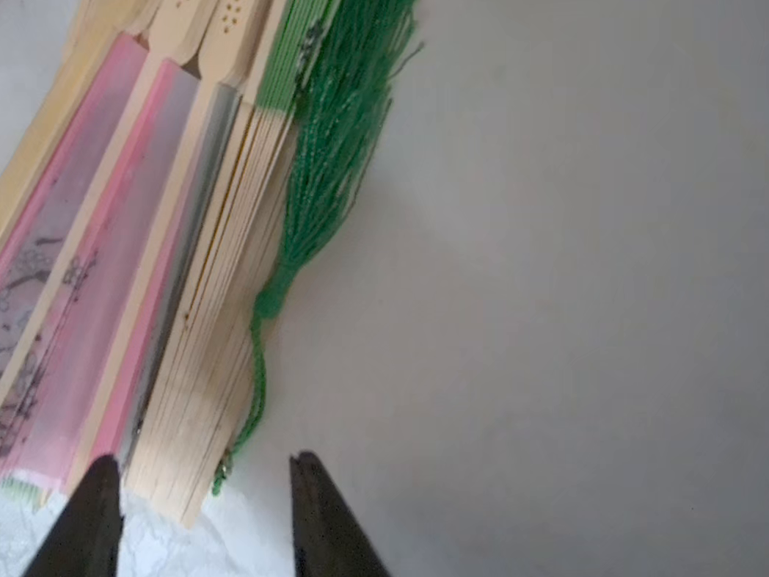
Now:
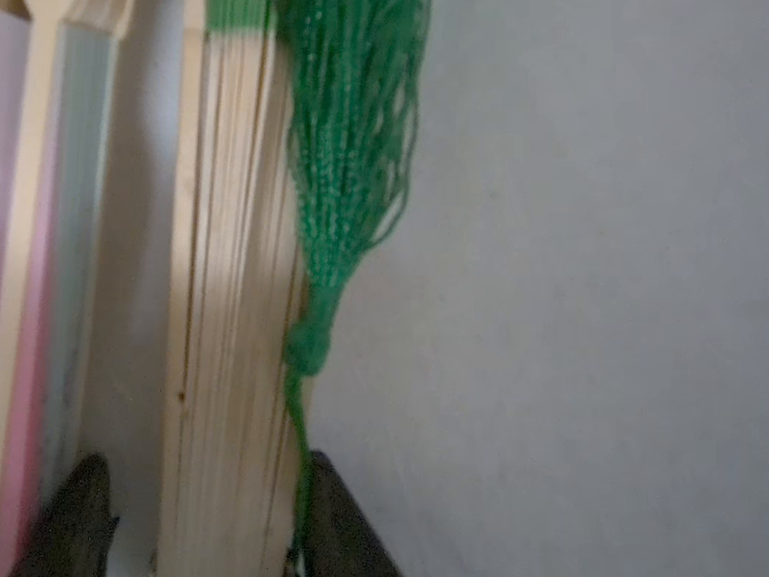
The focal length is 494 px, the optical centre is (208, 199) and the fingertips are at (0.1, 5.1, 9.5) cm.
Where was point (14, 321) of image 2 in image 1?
[157, 244]
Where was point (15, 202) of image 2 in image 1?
[171, 176]
